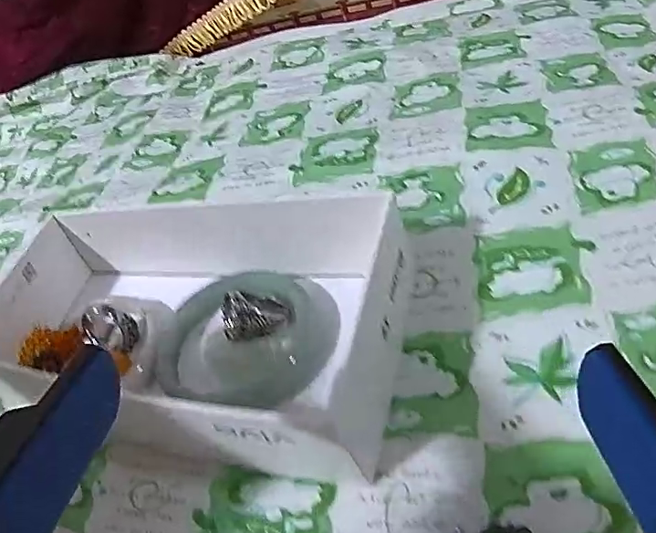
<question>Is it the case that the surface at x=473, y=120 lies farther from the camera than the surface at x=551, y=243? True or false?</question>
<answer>true</answer>
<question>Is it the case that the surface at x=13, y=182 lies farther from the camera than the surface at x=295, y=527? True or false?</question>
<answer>true</answer>
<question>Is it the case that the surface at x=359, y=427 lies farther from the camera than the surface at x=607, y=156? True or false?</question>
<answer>false</answer>
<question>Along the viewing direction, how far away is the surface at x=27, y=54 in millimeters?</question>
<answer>460</answer>
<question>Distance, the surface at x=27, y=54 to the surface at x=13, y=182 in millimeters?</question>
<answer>144</answer>
